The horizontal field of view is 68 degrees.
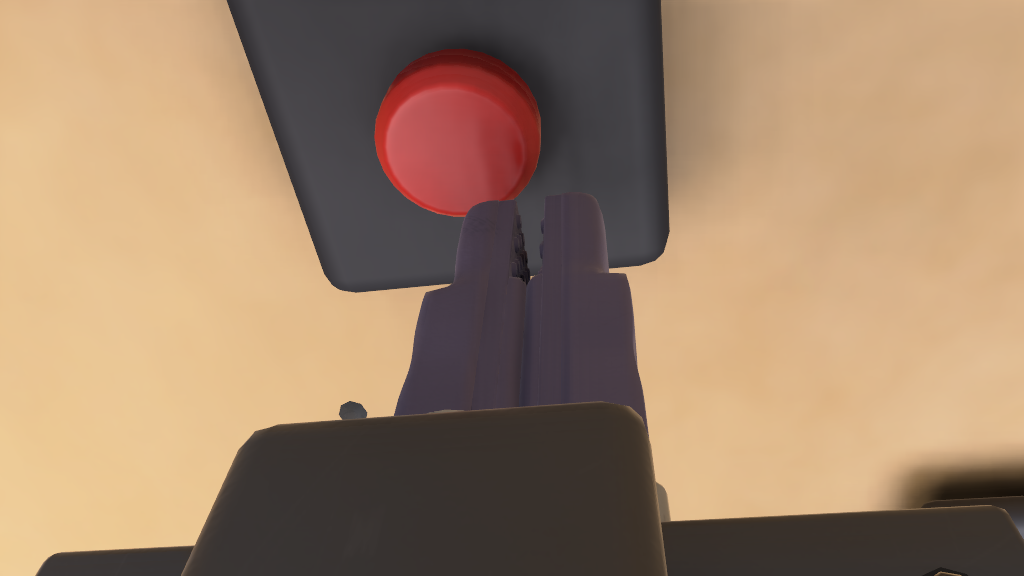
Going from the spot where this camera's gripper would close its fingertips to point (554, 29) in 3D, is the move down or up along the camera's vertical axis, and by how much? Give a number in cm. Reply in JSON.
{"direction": "up", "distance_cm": 4.7}

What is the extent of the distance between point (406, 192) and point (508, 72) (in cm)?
3.4

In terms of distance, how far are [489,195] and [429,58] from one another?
1.23 inches

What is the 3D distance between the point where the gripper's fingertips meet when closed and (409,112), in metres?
0.04

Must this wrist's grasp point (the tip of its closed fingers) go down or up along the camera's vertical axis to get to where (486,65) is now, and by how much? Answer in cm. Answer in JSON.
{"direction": "up", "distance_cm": 3.9}

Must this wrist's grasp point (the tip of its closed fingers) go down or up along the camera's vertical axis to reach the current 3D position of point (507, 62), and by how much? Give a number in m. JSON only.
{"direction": "up", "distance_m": 0.041}

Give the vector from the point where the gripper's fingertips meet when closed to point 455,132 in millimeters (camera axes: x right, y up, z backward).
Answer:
(-17, 25, -1)

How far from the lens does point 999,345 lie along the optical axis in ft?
0.79

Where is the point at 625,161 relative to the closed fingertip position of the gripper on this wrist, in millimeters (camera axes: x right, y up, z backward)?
(20, 22, -17)

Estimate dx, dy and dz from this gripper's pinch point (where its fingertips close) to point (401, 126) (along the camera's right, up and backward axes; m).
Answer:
(-0.029, 0.027, -0.001)

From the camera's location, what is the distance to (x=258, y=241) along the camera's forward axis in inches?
9.19

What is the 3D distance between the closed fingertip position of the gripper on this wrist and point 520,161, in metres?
0.02

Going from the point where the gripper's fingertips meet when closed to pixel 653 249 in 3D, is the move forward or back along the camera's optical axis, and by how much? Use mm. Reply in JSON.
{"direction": "forward", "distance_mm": 32}

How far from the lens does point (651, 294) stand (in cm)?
23.7

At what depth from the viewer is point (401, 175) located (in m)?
0.17

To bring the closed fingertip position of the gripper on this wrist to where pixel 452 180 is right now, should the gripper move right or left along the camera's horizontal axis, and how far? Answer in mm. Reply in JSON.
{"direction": "left", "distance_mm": 19}

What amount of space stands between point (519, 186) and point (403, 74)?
0.03 metres

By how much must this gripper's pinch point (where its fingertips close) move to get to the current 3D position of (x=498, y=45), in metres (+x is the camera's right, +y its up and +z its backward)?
(-0.009, 0.044, -0.003)

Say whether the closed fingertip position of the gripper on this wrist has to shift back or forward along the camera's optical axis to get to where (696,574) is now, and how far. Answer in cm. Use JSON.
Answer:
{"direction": "back", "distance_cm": 9.1}

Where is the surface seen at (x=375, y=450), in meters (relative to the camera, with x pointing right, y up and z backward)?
(-0.010, -0.012, -0.055)
